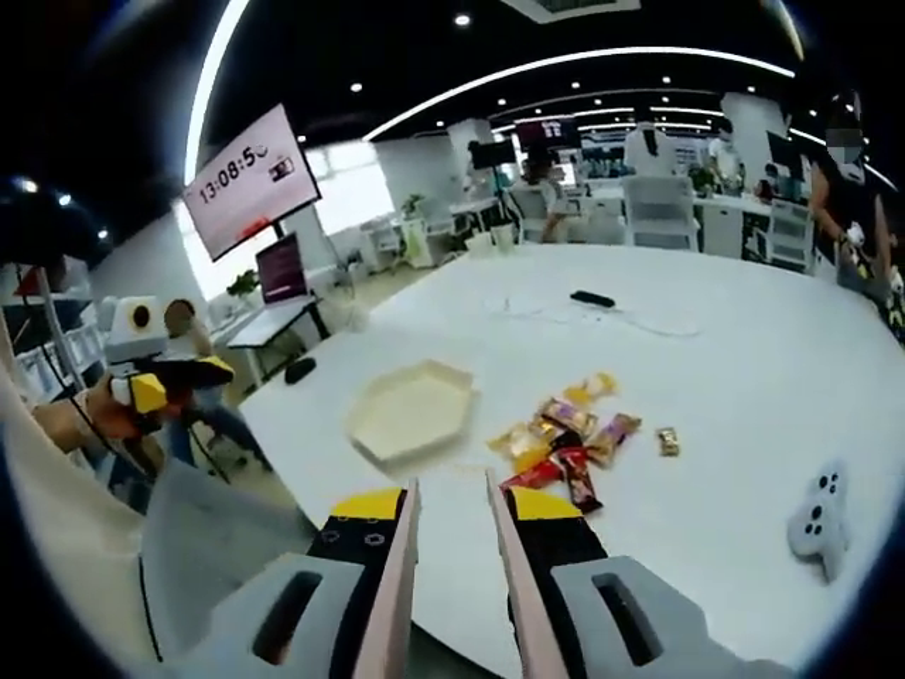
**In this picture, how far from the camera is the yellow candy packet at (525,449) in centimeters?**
roughly 34.6cm

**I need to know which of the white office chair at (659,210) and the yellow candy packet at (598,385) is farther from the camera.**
the white office chair

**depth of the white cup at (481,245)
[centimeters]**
roughly 117.7cm

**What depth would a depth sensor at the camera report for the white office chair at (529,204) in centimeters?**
roughly 197.7cm

